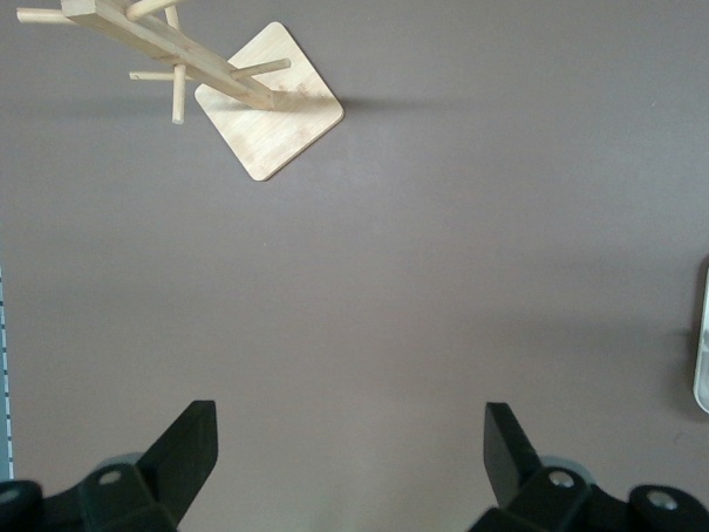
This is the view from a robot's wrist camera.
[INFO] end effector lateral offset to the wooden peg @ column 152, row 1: Left 14.7 cm.
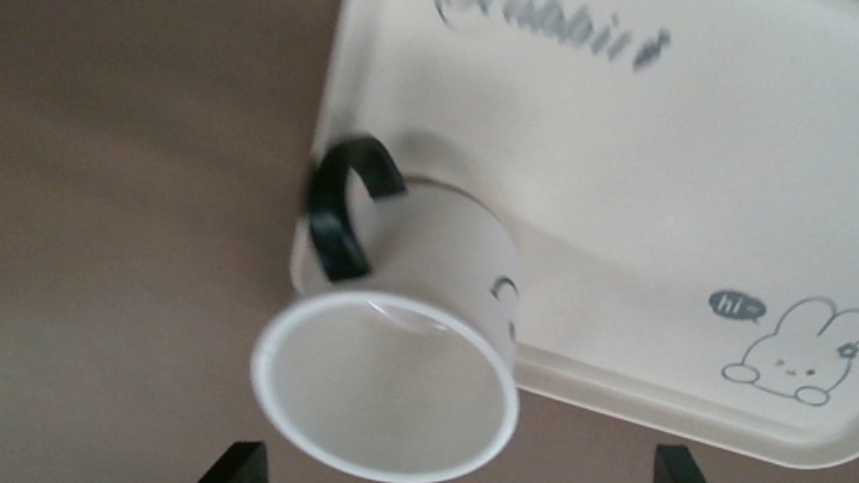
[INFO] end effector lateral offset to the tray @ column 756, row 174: Right 11.5 cm.
